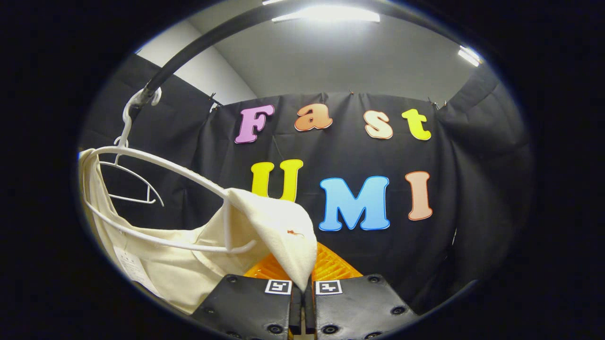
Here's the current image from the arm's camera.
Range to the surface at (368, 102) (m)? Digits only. 0.822
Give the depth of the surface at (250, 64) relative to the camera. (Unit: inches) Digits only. 59.2
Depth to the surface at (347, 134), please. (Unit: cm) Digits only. 76.8
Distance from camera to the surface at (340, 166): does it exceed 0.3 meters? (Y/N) Y
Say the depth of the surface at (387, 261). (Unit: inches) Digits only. 21.1
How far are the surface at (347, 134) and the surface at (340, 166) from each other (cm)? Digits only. 21.6
